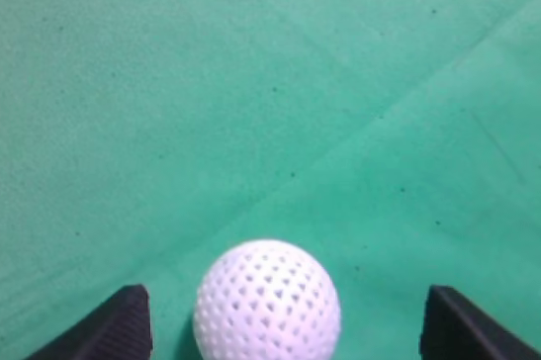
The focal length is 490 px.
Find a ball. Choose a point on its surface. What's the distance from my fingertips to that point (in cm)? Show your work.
Where the fingertips would meet: pixel (291, 322), depth: about 12.0 cm
Ball: pixel (267, 316), depth: about 12.0 cm
Forward = object depth - fingertip depth = 12.0 - 12.0 = 0.0 cm
Right of the fingertips: about -0.6 cm
Down from the fingertips: about -0.2 cm
Straight-line distance = sqrt(forward^2 + right^2 + down^2) = sqrt(0.0^2 + (-0.6)^2 + (-0.2)^2) = 0.6 cm
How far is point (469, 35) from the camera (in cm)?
17.4
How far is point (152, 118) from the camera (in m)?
0.159
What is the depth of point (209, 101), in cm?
16.2
